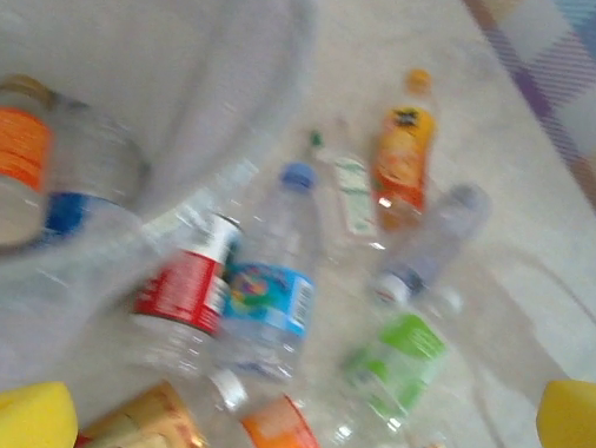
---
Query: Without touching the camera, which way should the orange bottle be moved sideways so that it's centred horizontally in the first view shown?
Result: left
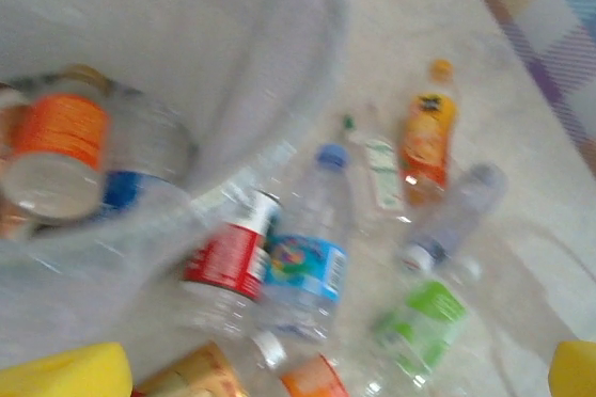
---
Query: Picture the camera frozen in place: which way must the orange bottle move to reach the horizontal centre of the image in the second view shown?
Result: left
